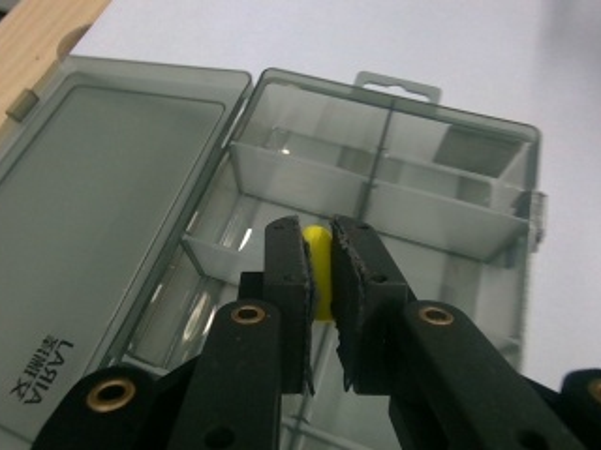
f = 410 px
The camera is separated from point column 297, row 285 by 80mm.
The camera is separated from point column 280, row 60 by 265mm.
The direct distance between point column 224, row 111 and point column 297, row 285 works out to 164mm.
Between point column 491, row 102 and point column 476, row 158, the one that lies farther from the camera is point column 491, row 102.
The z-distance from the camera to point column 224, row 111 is 221mm.
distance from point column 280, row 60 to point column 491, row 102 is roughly 132mm
